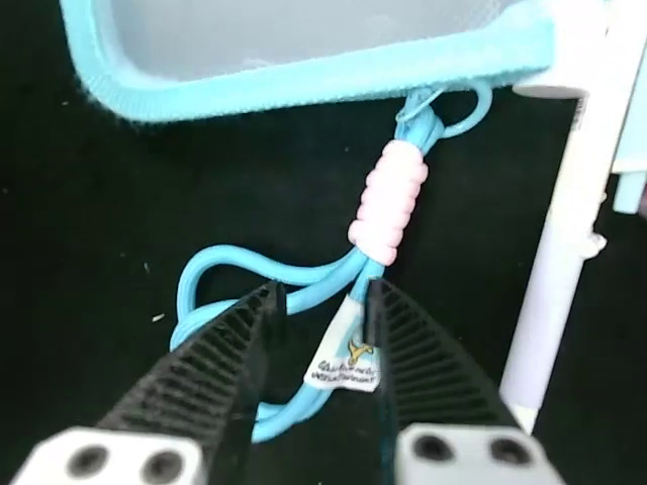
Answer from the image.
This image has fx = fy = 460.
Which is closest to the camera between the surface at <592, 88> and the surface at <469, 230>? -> the surface at <592, 88>
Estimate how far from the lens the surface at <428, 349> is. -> roughly 10.2 centimetres
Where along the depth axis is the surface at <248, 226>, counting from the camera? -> roughly 15.1 centimetres
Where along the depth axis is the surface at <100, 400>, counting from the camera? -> roughly 16.7 centimetres
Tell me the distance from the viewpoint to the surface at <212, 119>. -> roughly 14.8 centimetres
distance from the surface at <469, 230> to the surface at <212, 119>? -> roughly 8.9 centimetres
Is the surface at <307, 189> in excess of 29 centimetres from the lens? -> no
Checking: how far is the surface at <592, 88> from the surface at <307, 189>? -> roughly 8.4 centimetres
